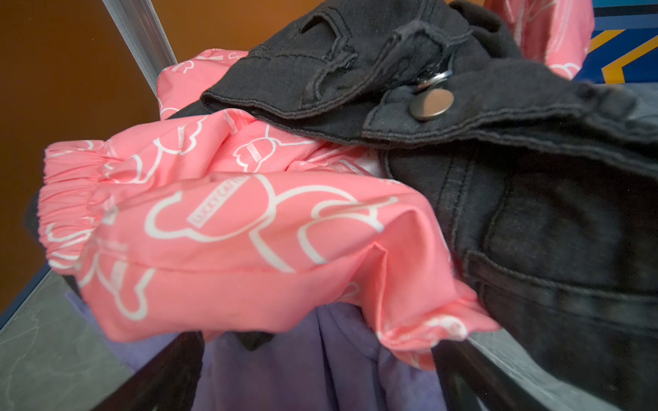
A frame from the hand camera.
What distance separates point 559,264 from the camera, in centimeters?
8.3
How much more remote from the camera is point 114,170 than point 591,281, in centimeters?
5.0
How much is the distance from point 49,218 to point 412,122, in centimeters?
18.5
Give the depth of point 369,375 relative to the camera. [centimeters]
13.1
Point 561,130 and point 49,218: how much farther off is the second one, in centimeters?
3.9
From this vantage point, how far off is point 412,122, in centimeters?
10.2
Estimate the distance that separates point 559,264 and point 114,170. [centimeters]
20.7
